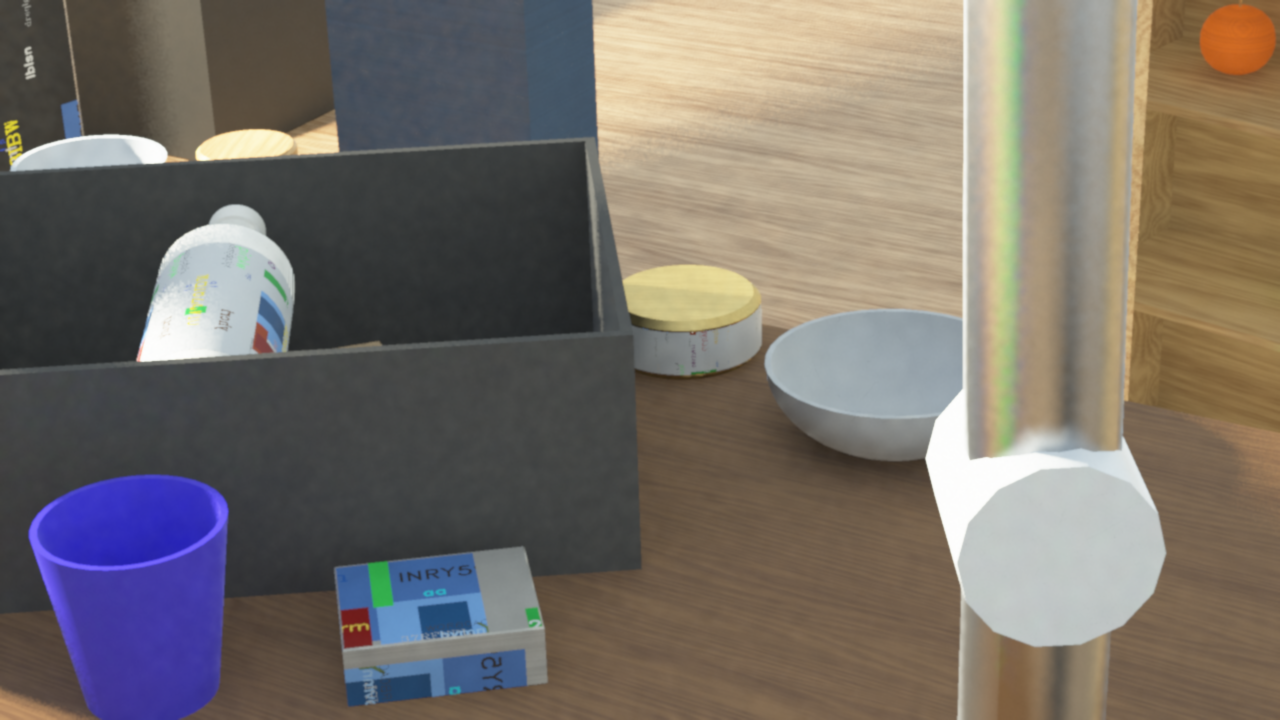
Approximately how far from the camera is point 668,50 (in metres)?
4.059

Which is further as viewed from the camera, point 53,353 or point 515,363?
point 53,353

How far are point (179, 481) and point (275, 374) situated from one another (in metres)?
0.065

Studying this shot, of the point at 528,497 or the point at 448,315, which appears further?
the point at 448,315

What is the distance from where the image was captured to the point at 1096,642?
83.5cm

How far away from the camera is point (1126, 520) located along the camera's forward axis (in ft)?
2.607

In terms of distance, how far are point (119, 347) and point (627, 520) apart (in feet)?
1.199

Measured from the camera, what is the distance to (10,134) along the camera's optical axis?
1416 mm

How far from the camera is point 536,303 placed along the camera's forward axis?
1320mm

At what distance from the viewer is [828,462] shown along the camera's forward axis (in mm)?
1194

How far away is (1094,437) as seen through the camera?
79.7 centimetres

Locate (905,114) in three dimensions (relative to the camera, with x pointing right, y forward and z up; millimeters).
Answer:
(417, 3726, 385)

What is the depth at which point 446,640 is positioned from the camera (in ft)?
3.282

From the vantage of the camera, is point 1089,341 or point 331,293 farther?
point 331,293

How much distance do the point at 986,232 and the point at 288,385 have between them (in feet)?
1.272

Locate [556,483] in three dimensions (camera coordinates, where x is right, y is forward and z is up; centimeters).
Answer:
(-3.8, 108.1, -5.6)

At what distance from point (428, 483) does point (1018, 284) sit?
1.253ft
